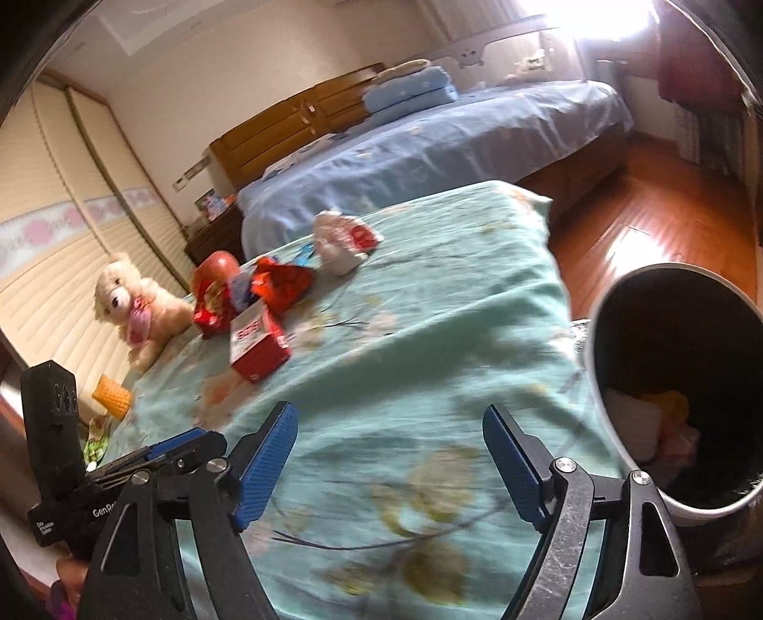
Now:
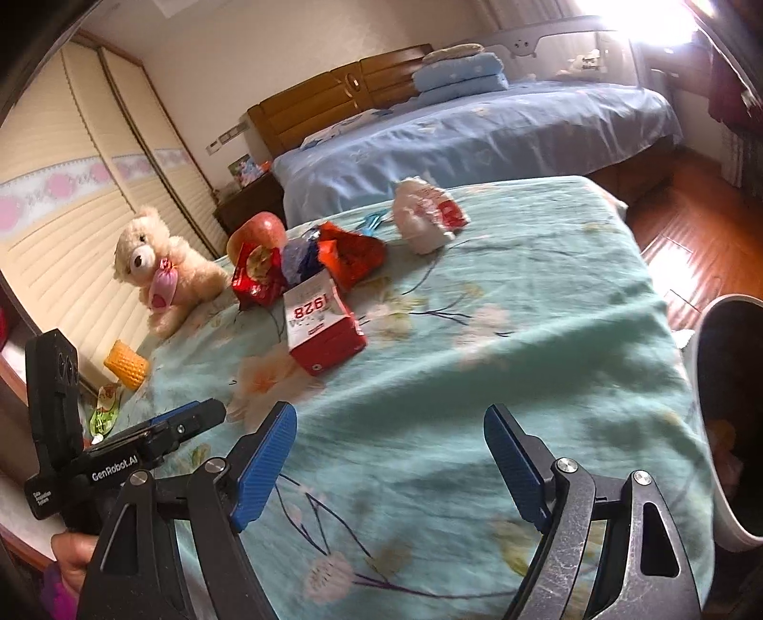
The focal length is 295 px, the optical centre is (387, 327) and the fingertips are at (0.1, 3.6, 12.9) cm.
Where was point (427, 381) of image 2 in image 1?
[324, 376]
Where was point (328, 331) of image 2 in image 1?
[258, 347]
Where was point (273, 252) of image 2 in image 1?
[225, 286]
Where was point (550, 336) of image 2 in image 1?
[418, 330]
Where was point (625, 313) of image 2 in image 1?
[495, 300]
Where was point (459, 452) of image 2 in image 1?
[347, 429]
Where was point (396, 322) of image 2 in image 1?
[314, 334]
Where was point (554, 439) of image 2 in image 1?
[424, 415]
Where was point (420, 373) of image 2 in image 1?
[320, 370]
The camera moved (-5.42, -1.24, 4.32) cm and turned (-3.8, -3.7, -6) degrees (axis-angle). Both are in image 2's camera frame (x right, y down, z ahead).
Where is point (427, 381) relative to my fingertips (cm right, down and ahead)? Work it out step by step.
In image 1: (324, 376)
Lens distortion: small
With the camera's turn undone = (324, 376) rotated by (3.8, 3.7, 6) degrees = (340, 350)
Parallax in x = 340 - 427 = -87 px
Pixels from centre = 340 - 387 = -47 px
Depth = (focal length × move right - pixels from centre × move ahead) / parallax = (295 × (-5.42) - (-47) × 4.32) / (-87) = (-1598.9 - (-203.04)) / (-87) = -1395.86 / (-87) = 16.0 cm
Right of the camera = (x - centre x) × depth / focal length = (427 - 387) × 16.0 / 295 = 2.2 cm
Down from the camera = (y - centre y) × depth / focal length = (381 - 327) × 16.0 / 295 = 2.9 cm
Offset = (right, down, depth) - fingertips = (2.2, 2.9, 16.0) - (0.1, 3.6, 12.9) = (2.1, -0.7, 3.1) cm
Would the fingertips close on that exact spot? no
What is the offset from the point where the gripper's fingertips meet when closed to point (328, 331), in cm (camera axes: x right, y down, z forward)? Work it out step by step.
In image 1: (258, 347)
Lens distortion: too large to triangulate
Estimated depth ≈ 19.3 cm
Right of the camera = (x - centre x) × depth / focal length = (328 - 387) × 19.3 / 295 = -3.9 cm
Down from the camera = (y - centre y) × depth / focal length = (331 - 327) × 19.3 / 295 = 0.3 cm
Offset = (right, down, depth) - fingertips = (-3.9, 0.3, 19.3) - (0.1, 3.6, 12.9) = (-4.0, -3.3, 6.4) cm
Would the fingertips close on that exact spot? no
